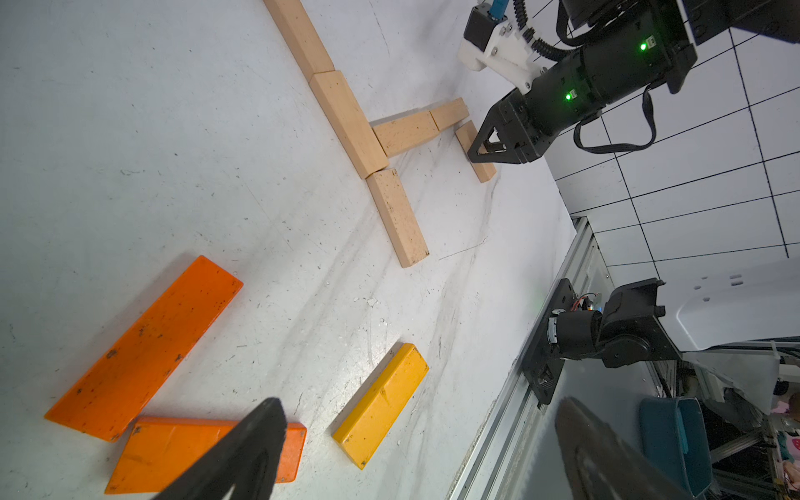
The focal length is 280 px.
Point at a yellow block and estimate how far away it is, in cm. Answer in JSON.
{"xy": [365, 428], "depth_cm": 21.0}
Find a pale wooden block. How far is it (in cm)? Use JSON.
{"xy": [384, 184], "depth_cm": 26.4}
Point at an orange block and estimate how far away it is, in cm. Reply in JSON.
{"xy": [104, 401], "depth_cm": 13.4}
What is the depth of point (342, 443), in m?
0.198
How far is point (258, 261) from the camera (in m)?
0.197
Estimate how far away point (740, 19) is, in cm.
17.6
